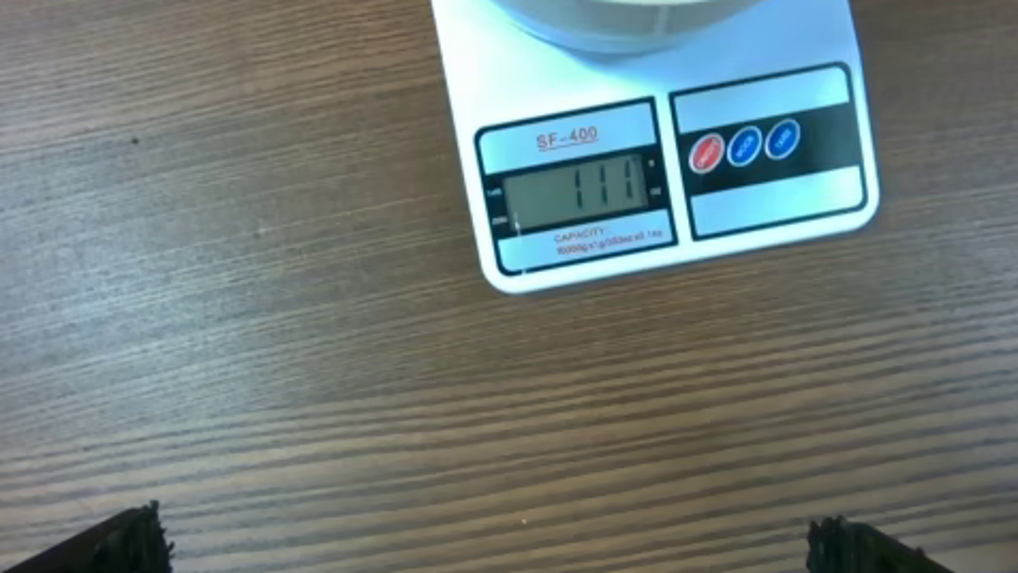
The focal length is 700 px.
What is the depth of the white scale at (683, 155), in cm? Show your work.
Physical span ≈ 15.1 cm
Edges: (455, 119), (857, 45)
Span in pixels = √((857 - 455)² + (119 - 45)²) = 409 px
Distance = focal length × physical span / span in pixels = 700 × 15.1 / 409 = 25.8 cm
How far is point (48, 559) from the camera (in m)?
0.076
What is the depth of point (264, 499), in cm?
27.3
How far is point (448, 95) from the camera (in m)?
0.278
